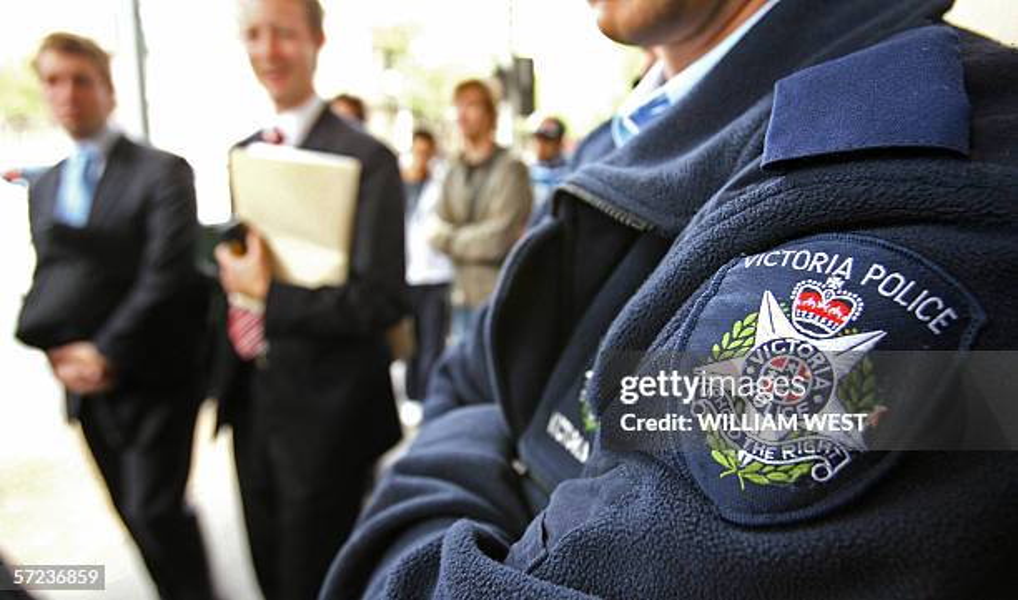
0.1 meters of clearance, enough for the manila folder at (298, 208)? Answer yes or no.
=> No
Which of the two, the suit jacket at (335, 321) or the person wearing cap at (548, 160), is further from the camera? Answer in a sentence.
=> Looking at the suit jacket at (335, 321) and the person wearing cap at (548, 160), the one further back is the person wearing cap.
